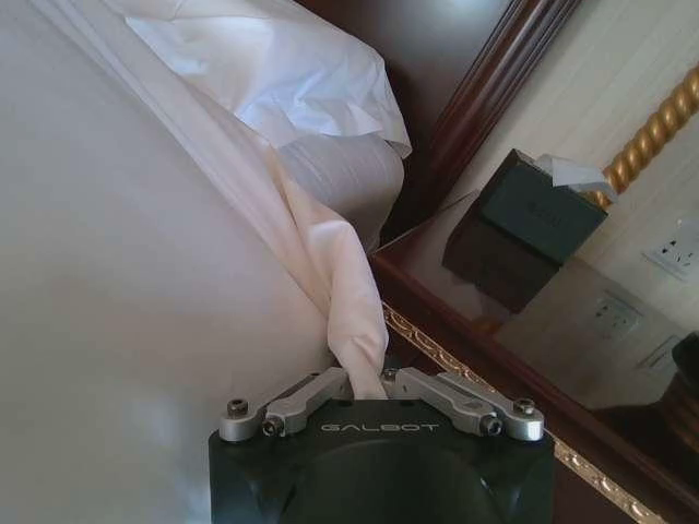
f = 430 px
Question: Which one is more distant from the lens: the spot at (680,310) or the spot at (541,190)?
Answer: the spot at (680,310)

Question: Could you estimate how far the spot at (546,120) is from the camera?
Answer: ~0.786 meters

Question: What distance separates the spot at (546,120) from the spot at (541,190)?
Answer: ~0.250 meters

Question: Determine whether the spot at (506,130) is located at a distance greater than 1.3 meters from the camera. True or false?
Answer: false

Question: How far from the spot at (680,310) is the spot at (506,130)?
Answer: ~0.450 meters

